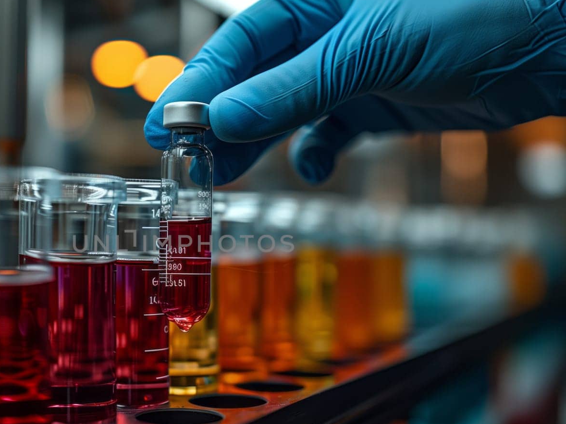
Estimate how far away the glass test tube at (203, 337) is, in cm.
46.5
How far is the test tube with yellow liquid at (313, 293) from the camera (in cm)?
58.5
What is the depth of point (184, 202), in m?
0.419
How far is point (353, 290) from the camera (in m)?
0.622
